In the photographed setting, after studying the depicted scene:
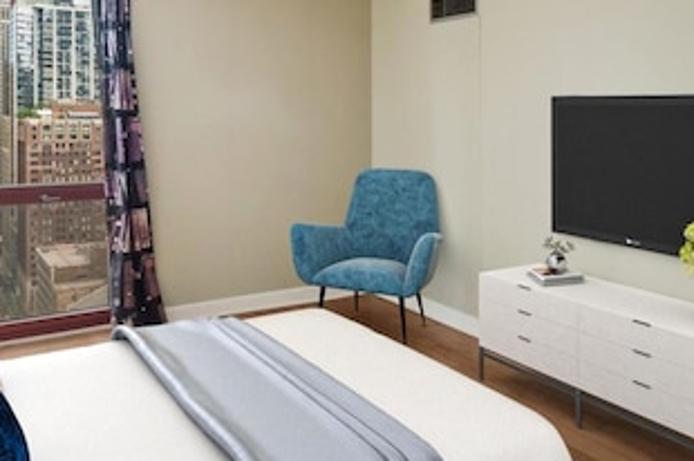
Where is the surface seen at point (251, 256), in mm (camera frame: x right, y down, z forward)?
(-706, 176, 5272)

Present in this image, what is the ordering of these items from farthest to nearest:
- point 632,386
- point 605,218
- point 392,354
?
1. point 605,218
2. point 632,386
3. point 392,354

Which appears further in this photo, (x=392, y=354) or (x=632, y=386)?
(x=632, y=386)

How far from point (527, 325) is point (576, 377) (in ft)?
1.22

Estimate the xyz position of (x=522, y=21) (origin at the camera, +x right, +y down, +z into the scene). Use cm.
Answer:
(107, -129, 424)

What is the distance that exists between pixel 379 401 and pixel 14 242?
3.22 metres

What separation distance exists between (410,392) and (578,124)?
2.21 meters

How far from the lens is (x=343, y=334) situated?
9.81 ft

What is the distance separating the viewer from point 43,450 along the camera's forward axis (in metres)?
1.97

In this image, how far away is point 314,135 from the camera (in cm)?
544

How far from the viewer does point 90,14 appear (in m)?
4.56

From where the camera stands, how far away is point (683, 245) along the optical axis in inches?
134

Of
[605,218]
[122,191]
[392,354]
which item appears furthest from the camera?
[122,191]

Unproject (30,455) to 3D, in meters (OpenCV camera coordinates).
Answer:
(-0.83, 0.58, 1.92)

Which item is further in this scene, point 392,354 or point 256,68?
point 256,68

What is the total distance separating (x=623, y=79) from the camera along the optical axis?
370 cm

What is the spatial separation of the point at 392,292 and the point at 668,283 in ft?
5.23

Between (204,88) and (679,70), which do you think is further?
(204,88)

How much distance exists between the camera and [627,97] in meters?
3.66

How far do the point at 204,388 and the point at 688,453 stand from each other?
2.20 meters

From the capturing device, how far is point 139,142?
459 cm

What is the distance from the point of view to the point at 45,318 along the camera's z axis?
4697mm

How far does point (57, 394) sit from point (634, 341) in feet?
7.81
